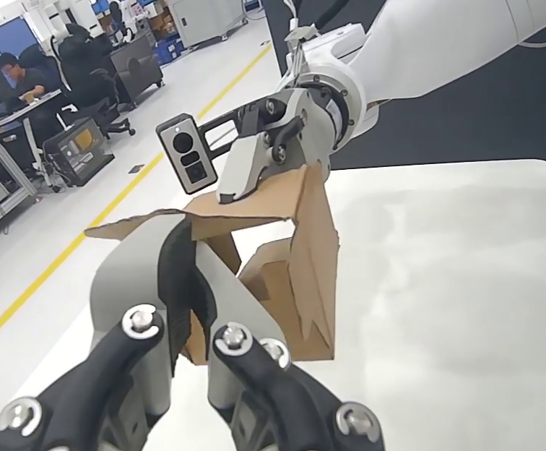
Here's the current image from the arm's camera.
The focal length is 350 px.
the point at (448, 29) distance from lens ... 12 inches
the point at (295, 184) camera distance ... 8 inches
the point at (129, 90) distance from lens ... 156 inches
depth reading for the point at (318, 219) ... 8 inches
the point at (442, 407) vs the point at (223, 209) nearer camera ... the point at (223, 209)
